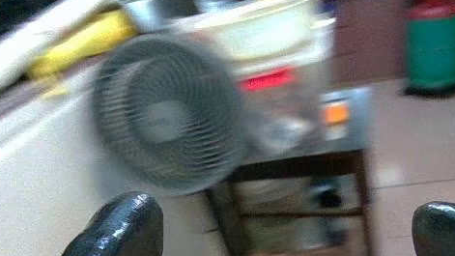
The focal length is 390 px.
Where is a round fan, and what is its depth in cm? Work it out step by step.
Pixel: (168, 105)
Opposite edges: (108, 59), (239, 163)
Apparent span = sqrt((239 - 108)**2 + (163 - 59)**2) = 167 px
Physical span ~ 23.7 cm
Depth = focal length * physical span / apparent span = 390 * 23.7 / 167 = 55.3 cm
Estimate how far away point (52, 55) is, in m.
0.614
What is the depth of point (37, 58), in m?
0.590
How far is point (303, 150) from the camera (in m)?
0.877
